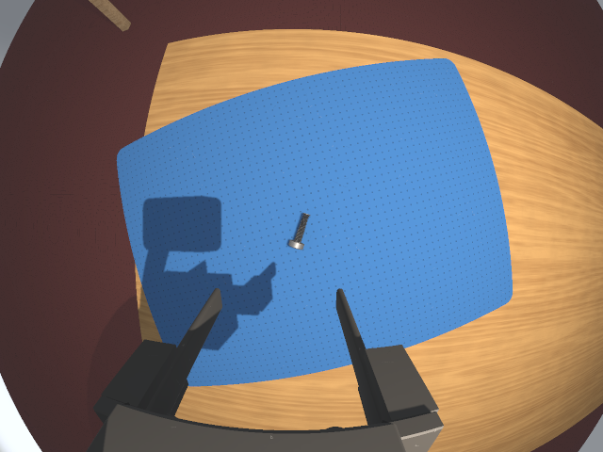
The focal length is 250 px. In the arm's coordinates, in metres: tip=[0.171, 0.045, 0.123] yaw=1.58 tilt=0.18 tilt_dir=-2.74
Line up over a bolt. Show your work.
Bolt: at (300, 234)
Spot straight below the gripper: (299, 251)
Offset right in the image ≈ 0.002 m
Offset up in the image ≈ 0.024 m
Image right, in the arm's axes = (cos(yaw), sin(yaw)) = (cos(1.58), sin(1.58)) = (-0.009, 1.000)
Image up, in the arm's axes = (-sin(yaw), cos(yaw)) = (-1.000, -0.009)
Move = offset right * image right + offset up * image up = 0.002 * (-0.009, 1.000) + 0.024 * (-1.000, -0.009) = (-0.024, 0.002) m
Goal = tip + move = (0.171, 0.045) + (-0.024, 0.002) = (0.147, 0.047) m
Length of the move = sqrt((-0.024)^2 + 0.002^2) = 0.024 m
Lined up already (within 0.02 m)? 0.024 >= 0.02, so no
